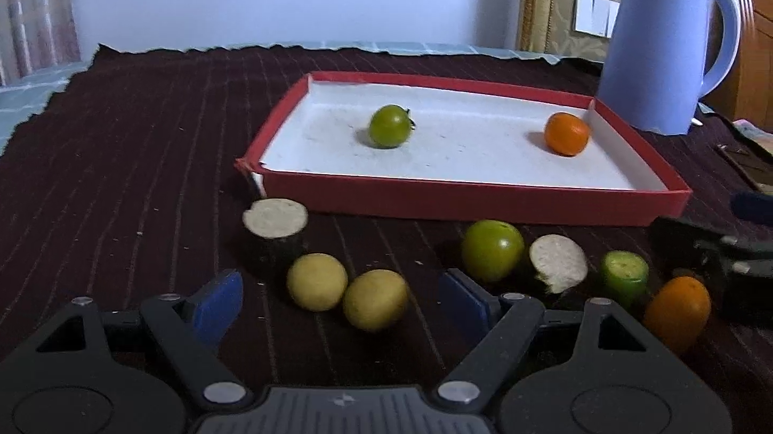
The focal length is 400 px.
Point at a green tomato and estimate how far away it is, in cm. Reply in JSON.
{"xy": [389, 129], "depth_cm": 30.8}
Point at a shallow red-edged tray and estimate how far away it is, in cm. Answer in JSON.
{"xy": [475, 158], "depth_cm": 30.8}
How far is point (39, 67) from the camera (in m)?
0.86
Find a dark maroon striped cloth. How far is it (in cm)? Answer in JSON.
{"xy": [117, 196], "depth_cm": 25.8}
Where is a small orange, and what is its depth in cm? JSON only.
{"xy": [566, 134], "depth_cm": 30.3}
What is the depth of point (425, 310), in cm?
18.3
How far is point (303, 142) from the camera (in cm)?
32.5
